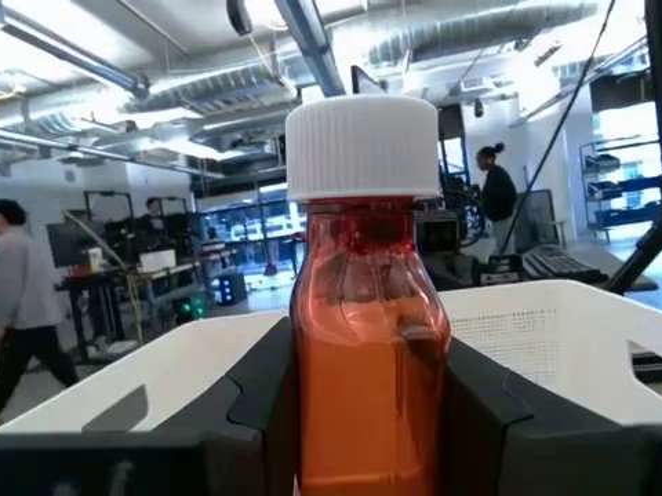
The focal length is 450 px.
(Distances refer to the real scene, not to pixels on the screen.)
1. Say how far pixel x=346, y=394 is from pixel x=219, y=327. Tell me briefly.
approx 38.3 cm
2. Say how far pixel x=459, y=251 is from pixel x=399, y=444. Tell me briefly.
approx 51.7 cm
3. Say how far pixel x=280, y=369 is from pixel x=402, y=170. Tell me briefly.
approx 4.2 cm
4. Need the farther of pixel x=459, y=251 and pixel x=280, y=369 from the camera. Tell me briefly.
It would be pixel x=459, y=251.
5. How far does the camera sit from pixel x=346, y=394? Tell me briefly.
Approximately 7.8 cm.
6. Which is nearer in depth, pixel x=219, y=327 or pixel x=403, y=233? Tell me briefly.
The nearer one is pixel x=403, y=233.
